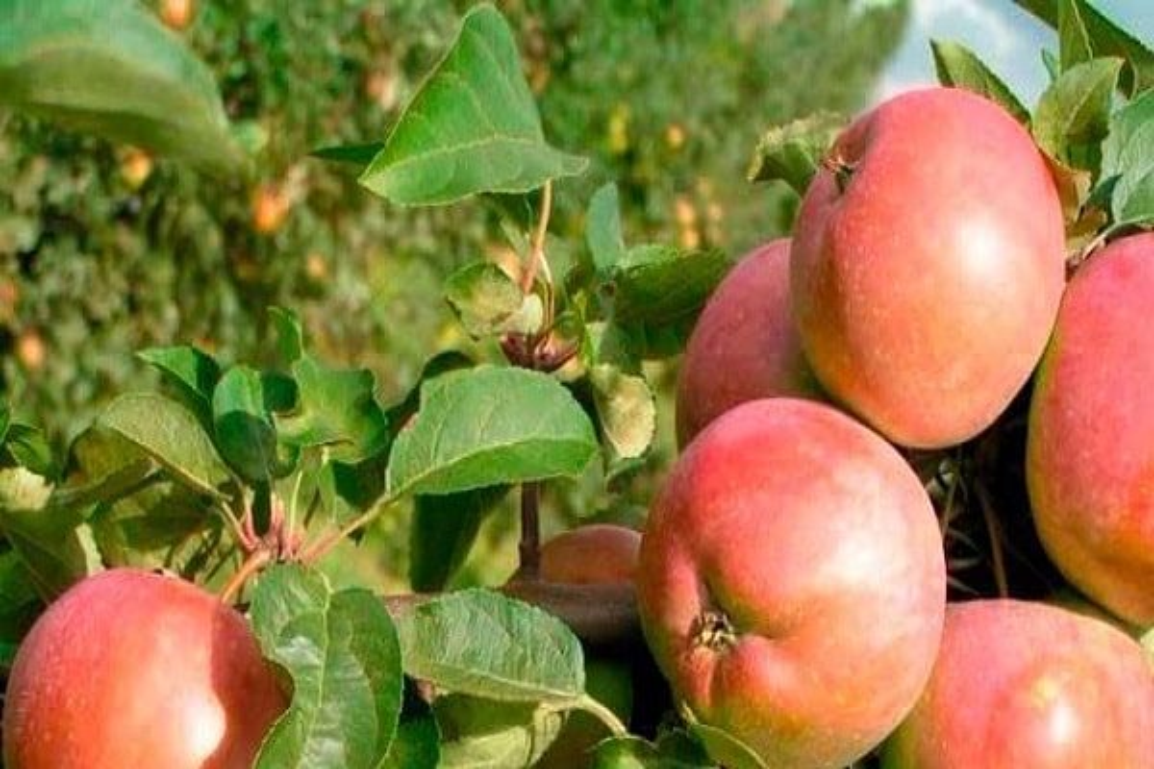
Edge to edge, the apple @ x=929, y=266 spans 0.084m.
